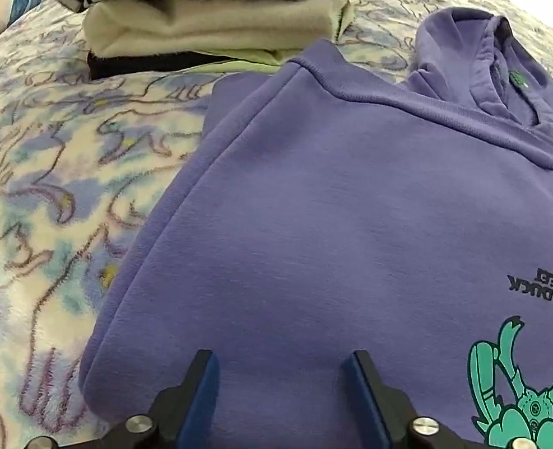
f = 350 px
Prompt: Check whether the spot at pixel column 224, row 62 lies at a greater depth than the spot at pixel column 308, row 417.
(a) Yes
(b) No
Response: (a)

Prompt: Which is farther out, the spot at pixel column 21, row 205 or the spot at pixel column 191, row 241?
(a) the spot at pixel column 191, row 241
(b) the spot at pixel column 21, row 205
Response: (b)

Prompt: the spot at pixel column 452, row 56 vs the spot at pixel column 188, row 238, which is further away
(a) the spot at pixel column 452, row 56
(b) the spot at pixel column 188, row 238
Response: (a)

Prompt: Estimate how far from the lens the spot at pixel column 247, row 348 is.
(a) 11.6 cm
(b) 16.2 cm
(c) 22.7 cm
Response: (a)

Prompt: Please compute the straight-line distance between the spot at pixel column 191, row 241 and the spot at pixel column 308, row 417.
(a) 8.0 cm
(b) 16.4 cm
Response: (a)

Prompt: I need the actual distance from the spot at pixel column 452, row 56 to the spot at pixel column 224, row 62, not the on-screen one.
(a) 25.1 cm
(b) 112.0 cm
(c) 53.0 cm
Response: (a)

